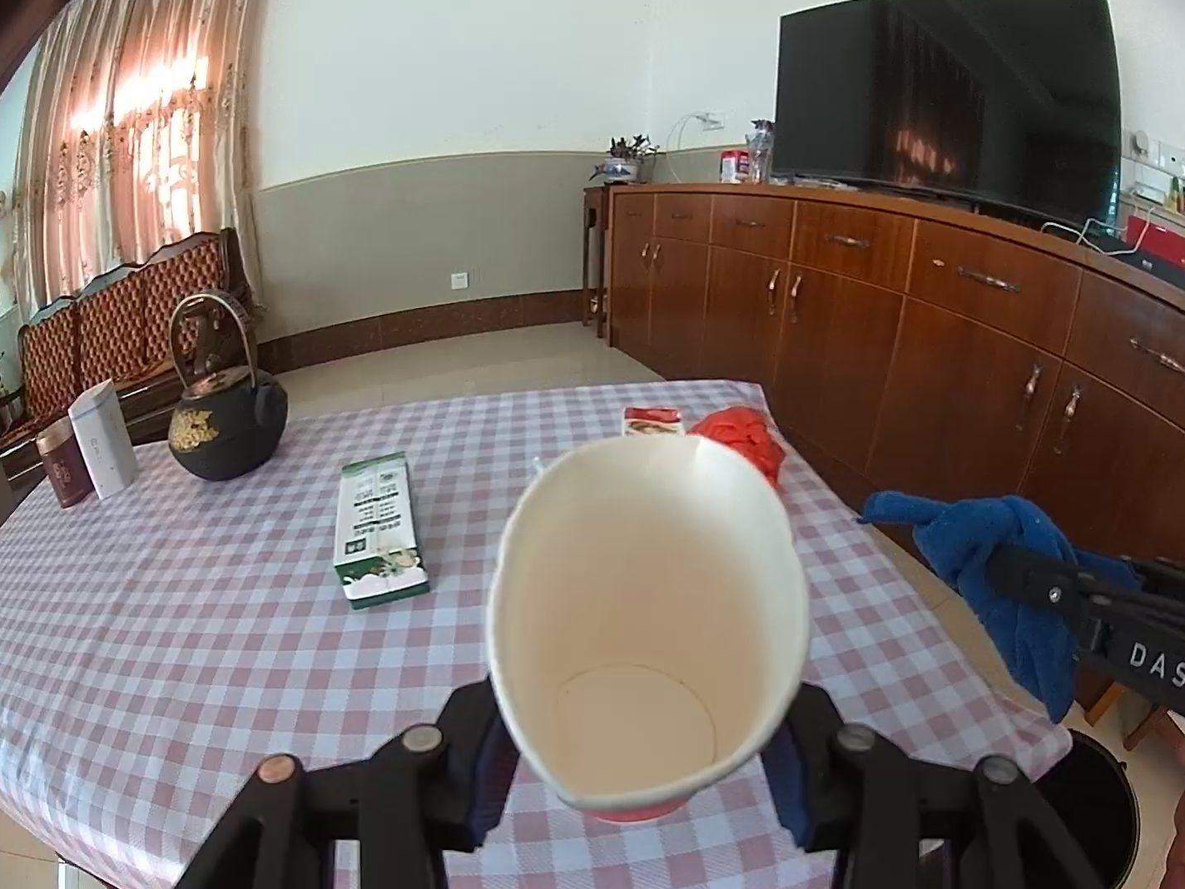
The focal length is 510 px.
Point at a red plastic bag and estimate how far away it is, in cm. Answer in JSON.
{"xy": [741, 427], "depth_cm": 36.9}
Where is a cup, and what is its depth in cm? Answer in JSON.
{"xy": [648, 596], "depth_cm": 11.1}
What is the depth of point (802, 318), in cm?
119.9
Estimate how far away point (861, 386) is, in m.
1.088
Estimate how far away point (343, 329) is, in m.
2.165
